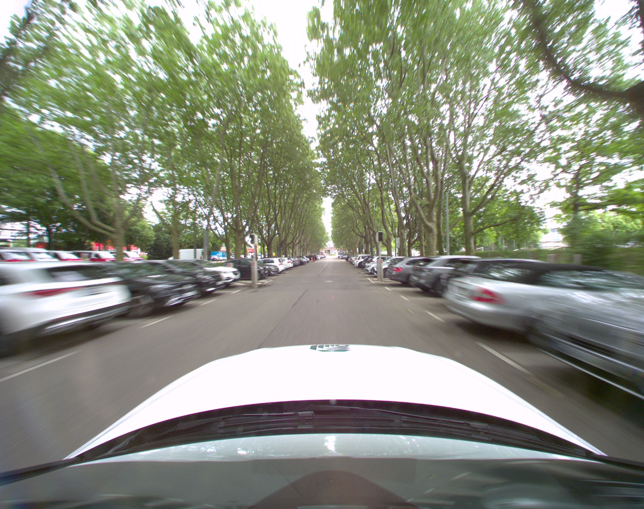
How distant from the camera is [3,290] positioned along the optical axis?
415 centimetres

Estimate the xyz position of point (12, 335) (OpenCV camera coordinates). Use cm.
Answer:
(-529, 137, 407)

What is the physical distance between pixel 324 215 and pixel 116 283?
72.5 meters

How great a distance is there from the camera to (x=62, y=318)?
431 cm

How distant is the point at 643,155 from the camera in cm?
563

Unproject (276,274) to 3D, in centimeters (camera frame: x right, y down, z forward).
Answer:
(-434, 182, 2080)

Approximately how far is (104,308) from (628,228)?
8836 cm

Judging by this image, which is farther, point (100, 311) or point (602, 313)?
point (100, 311)

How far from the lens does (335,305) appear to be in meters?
7.18

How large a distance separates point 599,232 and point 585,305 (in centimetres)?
1746

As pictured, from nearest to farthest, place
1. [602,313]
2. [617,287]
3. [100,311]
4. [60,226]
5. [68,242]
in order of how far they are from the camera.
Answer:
1. [602,313]
2. [617,287]
3. [100,311]
4. [60,226]
5. [68,242]

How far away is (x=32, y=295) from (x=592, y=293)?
332 inches

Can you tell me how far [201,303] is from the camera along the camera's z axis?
8.18 m

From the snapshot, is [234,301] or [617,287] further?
[234,301]

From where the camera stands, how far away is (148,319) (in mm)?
6235

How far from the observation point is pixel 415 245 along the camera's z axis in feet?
162

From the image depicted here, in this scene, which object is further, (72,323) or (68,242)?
(68,242)

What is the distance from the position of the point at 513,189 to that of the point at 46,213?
187 ft

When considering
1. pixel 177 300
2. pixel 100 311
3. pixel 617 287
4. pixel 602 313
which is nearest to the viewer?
pixel 602 313

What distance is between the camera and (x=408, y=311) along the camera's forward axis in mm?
6344

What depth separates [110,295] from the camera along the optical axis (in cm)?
527

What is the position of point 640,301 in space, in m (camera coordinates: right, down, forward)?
(3.09, 0.47, 2.37)

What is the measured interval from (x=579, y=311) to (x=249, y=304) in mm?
7330
